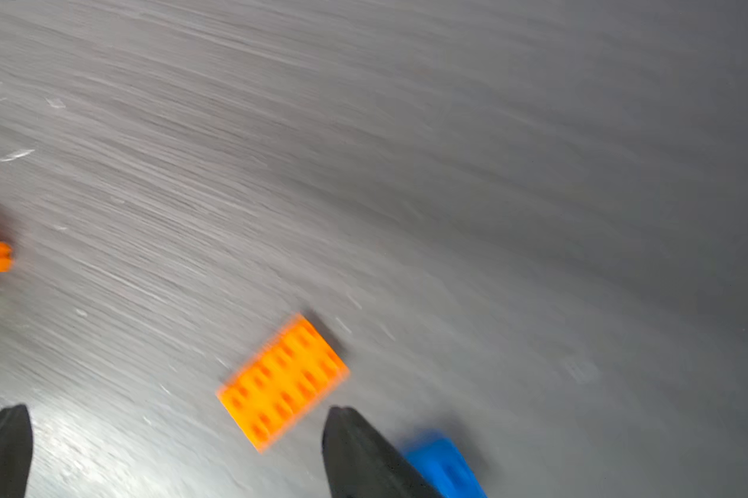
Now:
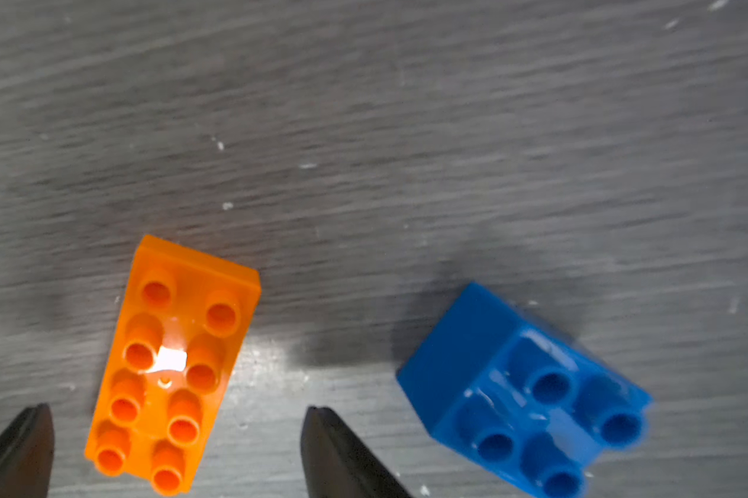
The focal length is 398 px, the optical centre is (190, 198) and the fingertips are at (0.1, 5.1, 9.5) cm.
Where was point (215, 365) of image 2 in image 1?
[309, 391]
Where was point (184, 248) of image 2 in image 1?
[318, 334]
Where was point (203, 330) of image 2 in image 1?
[316, 371]
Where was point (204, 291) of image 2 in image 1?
[318, 356]
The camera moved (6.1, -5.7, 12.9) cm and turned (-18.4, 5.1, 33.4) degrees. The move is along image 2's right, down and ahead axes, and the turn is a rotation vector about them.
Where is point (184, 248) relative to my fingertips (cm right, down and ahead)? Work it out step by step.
Match in image 1: (318, 334)
Lens distortion: small, but non-square pixels can throw off triangulation
Depth by eye ~ 10.3 cm
Right of the camera = (x - centre x) * depth / focal length = (184 - 190) * 10.3 / 398 = -0.2 cm
Down from the camera = (y - centre y) * depth / focal length = (248 - 198) * 10.3 / 398 = 1.3 cm
From the fingertips = (right, down, depth) - fingertips = (-0.2, 1.3, 10.3) - (0.1, 5.1, 9.5) = (-0.3, -3.8, 0.8) cm
Between the fingers? no
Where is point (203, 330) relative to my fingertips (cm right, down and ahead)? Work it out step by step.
Match in image 1: (316, 371)
Lens distortion: small, but non-square pixels can throw off triangulation
Depth by eye ~ 9.8 cm
Right of the camera ~ 0.3 cm
Down from the camera ~ 3.0 cm
From the fingertips = (right, down, depth) - fingertips = (0.3, 3.0, 9.8) - (0.1, 5.1, 9.5) = (0.2, -2.1, 0.3) cm
Between the fingers? maybe
